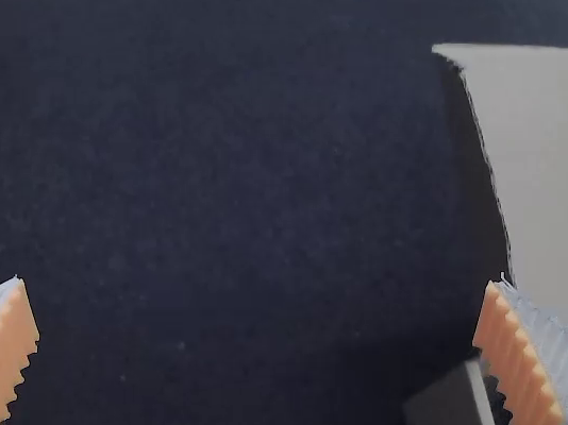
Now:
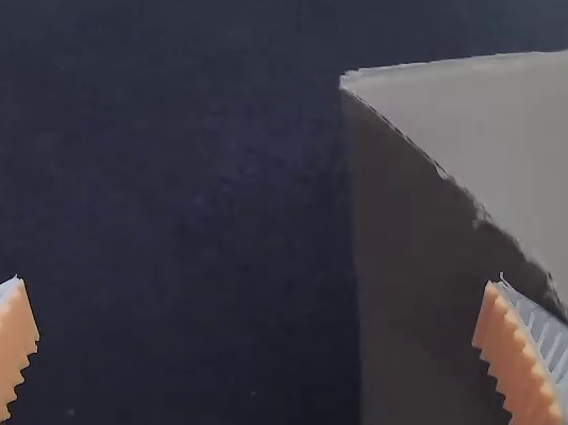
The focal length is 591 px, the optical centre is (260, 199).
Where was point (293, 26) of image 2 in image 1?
[390, 20]
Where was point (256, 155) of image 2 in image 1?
[362, 126]
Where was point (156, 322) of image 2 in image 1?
[271, 263]
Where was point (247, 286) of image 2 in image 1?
[354, 237]
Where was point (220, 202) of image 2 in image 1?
[331, 163]
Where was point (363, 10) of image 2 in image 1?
[449, 14]
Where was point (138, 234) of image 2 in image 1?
[256, 184]
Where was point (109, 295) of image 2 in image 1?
[226, 236]
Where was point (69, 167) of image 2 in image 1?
[189, 120]
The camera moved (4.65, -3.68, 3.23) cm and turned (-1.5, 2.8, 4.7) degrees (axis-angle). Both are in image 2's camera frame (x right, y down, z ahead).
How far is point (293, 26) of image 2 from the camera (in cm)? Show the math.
In image 1: (390, 20)
Lens distortion: too large to triangulate
Estimated depth: about 41.7 cm
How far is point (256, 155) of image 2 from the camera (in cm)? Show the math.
In image 1: (362, 126)
Lens distortion: small
With the camera's turn undone = (362, 126) rotated by (1.5, -2.8, -4.7) degrees = (326, 104)
Shift in x = 326 - 256 = 70 px
Pixels from centre = 326 - 260 = 66 px
Depth = (focal length * move right - pixels from centre * move ahead) / shift = (591 * 4.65 - 66 * 3.23) / 70 = (2748.15 - 213.18) / 70 = 2534.97 / 70 = 36.2 cm
